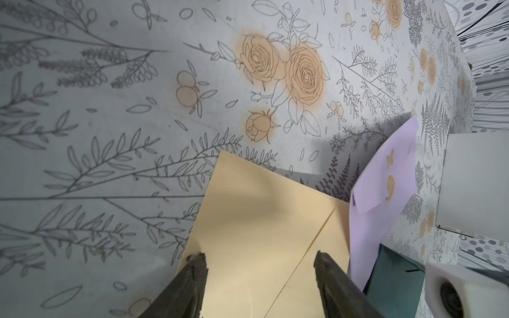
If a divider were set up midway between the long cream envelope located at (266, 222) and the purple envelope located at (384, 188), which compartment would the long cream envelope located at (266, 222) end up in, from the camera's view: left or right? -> left
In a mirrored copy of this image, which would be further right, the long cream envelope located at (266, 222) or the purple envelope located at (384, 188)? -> the long cream envelope
